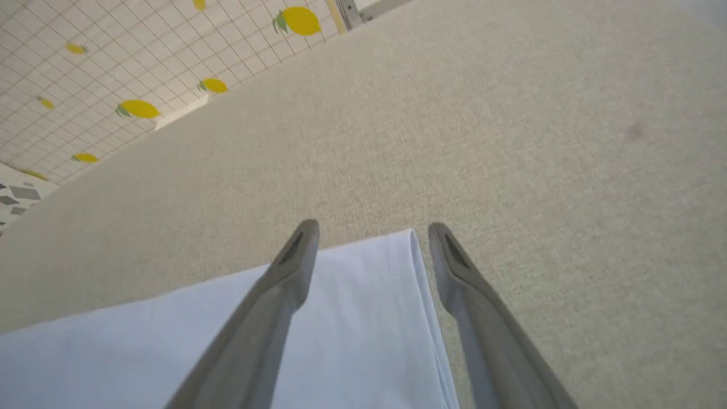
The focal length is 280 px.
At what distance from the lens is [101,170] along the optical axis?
0.416 metres

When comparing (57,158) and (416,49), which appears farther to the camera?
(57,158)

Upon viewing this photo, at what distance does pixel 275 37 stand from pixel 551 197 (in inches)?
32.92

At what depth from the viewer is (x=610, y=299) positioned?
0.493 ft

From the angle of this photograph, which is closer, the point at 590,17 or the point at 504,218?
the point at 504,218

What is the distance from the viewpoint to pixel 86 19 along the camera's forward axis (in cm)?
64.0

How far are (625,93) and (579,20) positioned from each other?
0.094 m

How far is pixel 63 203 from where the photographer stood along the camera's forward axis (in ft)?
1.363

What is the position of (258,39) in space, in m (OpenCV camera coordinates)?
(-0.296, -0.458, 0.770)

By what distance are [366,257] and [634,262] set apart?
0.510 ft

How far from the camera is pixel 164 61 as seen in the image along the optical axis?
76.4 centimetres

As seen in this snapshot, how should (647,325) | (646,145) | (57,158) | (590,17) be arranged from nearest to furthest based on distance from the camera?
1. (647,325)
2. (646,145)
3. (590,17)
4. (57,158)

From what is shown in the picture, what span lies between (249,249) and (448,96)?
212 mm

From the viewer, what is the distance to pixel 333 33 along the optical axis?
78.5cm

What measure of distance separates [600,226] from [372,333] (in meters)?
0.153

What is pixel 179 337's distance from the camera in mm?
216

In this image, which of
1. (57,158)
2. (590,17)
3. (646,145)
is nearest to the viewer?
(646,145)

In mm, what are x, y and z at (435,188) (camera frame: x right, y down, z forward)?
(51, -12, 206)

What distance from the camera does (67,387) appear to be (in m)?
0.235

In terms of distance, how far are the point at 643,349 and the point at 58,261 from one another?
21.90 inches

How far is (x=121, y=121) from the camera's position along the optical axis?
88.7 cm

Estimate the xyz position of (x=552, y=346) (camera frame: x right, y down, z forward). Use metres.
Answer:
(0.100, 0.076, 0.149)

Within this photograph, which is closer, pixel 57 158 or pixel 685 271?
pixel 685 271
